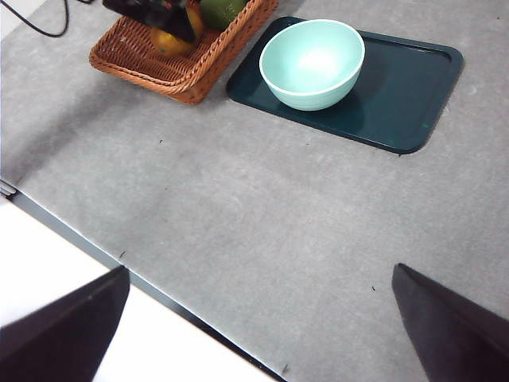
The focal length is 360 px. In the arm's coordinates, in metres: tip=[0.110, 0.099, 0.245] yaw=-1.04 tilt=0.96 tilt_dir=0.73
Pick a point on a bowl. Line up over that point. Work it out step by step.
Bowl: pixel (312, 64)
Going straight down, the gripper lands at: (332, 361)
Gap right in the image ≈ 0.011 m (measured in the arm's xy plane; from this camera angle, the point appears left of the landing spot)
Gap up in the image ≈ 0.347 m
Image right, in the arm's axes = (cos(yaw), sin(yaw)) = (cos(-1.04), sin(-1.04)) = (0.506, -0.862)
Image up, in the arm's axes = (-sin(yaw), cos(yaw)) = (0.862, 0.506)
Move = gap right × image right + gap up × image up = 0.011 × (0.506, -0.862) + 0.347 × (0.862, 0.506) = (0.305, 0.166) m
Goal = tip + move = (0.110, 0.099) + (0.305, 0.166) = (0.415, 0.265) m
Distance to move = √(0.305² + 0.166²) = 0.347 m
Lined up before moving (within 0.02 m)? 0.347 ≥ 0.02, so no
